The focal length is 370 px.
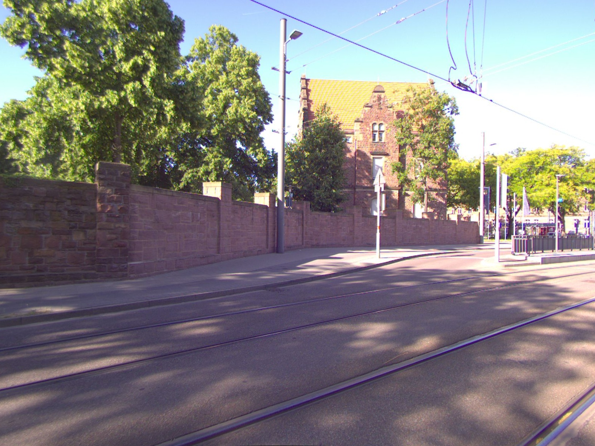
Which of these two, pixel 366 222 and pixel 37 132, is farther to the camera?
pixel 366 222

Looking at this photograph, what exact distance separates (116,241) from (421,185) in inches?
1415

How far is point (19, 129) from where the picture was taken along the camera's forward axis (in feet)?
50.6

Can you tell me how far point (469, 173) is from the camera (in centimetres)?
5920

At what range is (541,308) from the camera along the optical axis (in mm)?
7159

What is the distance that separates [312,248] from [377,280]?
896 cm

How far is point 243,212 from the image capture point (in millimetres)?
14724

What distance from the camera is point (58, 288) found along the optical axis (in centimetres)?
746

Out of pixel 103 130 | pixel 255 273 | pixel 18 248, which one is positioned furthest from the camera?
pixel 103 130

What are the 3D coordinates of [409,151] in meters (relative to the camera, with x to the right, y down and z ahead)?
(13.53, -8.29, 44.85)

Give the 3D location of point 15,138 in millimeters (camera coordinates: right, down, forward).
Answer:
(-12971, -3750, 16406)

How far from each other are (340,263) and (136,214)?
7098 mm

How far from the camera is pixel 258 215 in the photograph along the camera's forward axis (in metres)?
16.0

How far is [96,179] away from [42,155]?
8883 millimetres

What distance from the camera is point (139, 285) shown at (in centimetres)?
796

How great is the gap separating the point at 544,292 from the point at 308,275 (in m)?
5.80

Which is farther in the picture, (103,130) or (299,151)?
(299,151)

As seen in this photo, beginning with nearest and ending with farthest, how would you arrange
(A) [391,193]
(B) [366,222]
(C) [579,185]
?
(B) [366,222], (A) [391,193], (C) [579,185]

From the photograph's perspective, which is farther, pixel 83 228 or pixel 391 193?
pixel 391 193

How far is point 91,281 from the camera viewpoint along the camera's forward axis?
8.33m

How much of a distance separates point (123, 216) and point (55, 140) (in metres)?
10.4

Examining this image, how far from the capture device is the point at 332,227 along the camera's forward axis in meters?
23.3

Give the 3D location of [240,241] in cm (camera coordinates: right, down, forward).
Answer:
(-229, 70, 1452)
